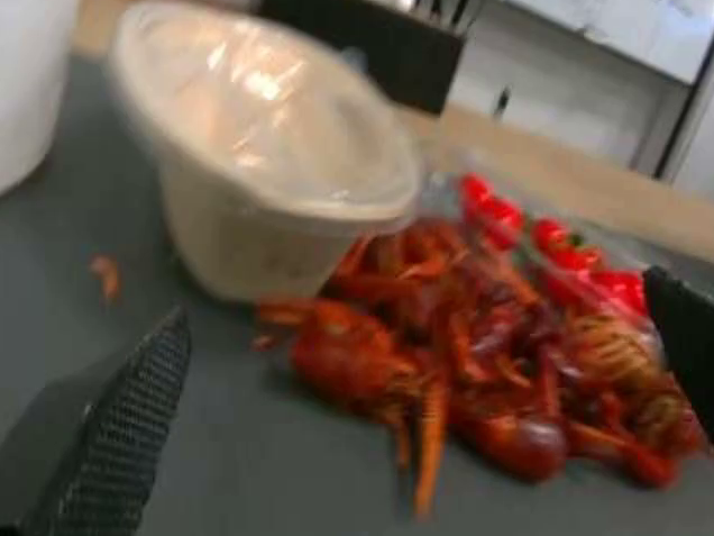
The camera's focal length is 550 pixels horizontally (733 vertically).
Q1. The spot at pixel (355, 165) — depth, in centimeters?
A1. roughly 31 centimeters

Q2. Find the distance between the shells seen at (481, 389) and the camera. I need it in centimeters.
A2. roughly 24 centimeters

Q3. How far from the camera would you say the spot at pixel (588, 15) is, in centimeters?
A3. roughly 255 centimeters

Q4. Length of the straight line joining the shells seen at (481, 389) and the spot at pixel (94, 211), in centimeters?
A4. roughly 20 centimeters

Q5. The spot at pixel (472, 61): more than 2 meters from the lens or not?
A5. yes

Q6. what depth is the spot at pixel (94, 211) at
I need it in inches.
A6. roughly 11 inches

